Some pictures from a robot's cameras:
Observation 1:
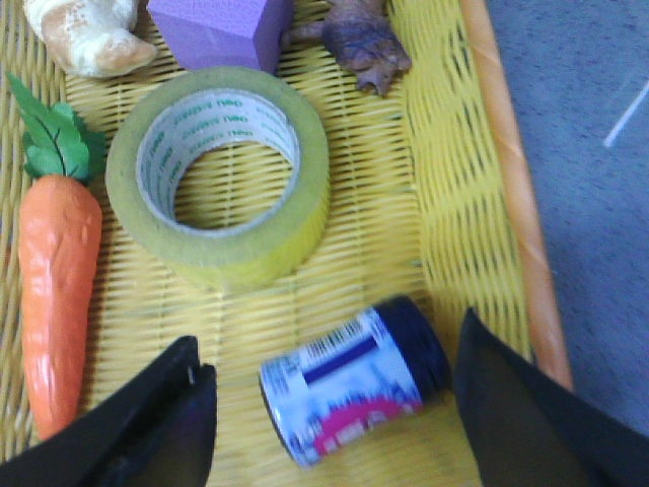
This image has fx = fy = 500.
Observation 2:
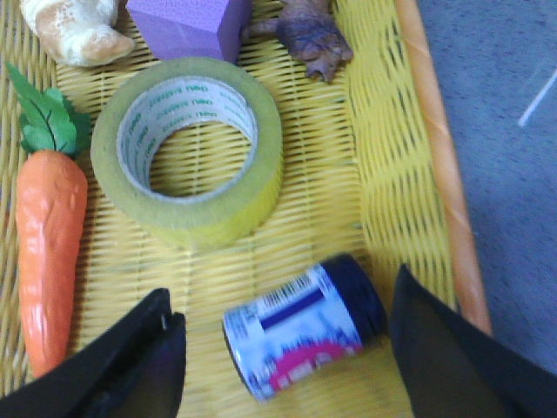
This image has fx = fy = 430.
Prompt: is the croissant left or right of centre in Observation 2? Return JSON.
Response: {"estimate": "left"}

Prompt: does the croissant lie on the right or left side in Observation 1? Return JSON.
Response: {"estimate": "left"}

